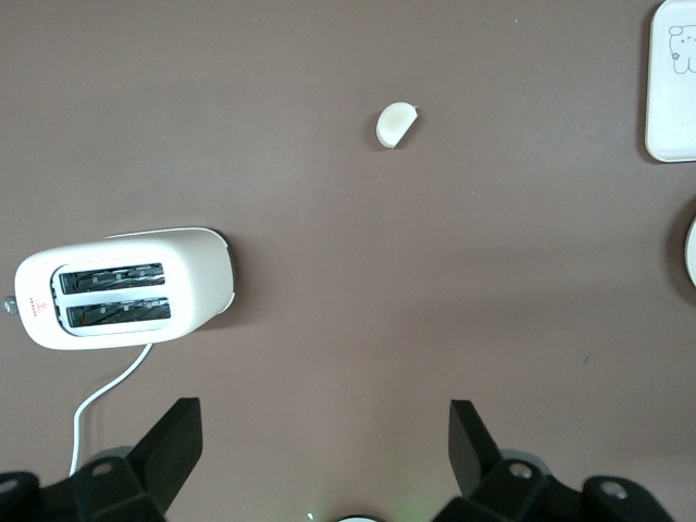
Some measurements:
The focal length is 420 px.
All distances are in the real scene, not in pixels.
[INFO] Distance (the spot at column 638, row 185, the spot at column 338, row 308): 48 cm
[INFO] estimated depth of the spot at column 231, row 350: 67 cm
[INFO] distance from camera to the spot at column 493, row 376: 66 cm
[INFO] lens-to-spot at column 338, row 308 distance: 65 cm
